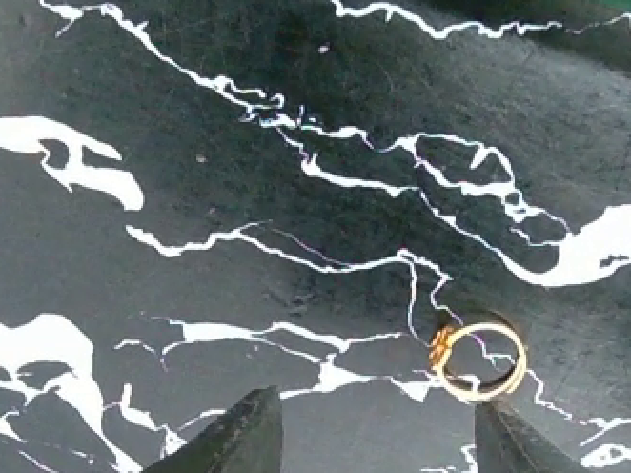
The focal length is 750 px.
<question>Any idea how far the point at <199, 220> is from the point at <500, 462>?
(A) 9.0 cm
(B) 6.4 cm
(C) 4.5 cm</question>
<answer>A</answer>
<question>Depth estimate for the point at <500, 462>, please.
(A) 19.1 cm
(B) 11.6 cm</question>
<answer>B</answer>
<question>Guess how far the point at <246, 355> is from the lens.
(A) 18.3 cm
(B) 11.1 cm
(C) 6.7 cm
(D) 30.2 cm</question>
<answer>A</answer>
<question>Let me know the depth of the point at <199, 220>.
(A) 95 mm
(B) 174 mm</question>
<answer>B</answer>
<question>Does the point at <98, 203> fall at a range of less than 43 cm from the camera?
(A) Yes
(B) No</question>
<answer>A</answer>
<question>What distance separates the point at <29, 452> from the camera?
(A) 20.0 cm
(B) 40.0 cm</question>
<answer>A</answer>
